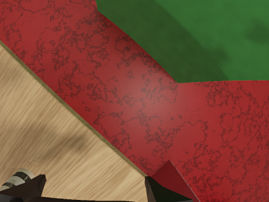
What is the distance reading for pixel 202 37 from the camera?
412mm

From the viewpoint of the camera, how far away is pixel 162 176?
851 millimetres

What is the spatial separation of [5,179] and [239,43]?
58.1cm

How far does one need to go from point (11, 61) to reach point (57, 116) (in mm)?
141

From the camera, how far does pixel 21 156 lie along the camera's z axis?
0.873ft

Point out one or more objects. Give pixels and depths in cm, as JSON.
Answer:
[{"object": "bottle", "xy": [12, 181], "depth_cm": 21.4}]

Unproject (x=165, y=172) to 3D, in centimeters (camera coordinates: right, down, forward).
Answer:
(17.4, 37.8, 85.8)

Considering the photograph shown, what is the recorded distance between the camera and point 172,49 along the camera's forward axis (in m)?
0.625

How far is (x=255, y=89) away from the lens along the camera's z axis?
0.979 meters

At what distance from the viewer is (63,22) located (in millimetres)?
820

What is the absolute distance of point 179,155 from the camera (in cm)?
94.3

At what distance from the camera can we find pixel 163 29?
0.543 m

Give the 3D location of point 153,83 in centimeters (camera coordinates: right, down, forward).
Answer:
(9.8, -9.4, 89.7)
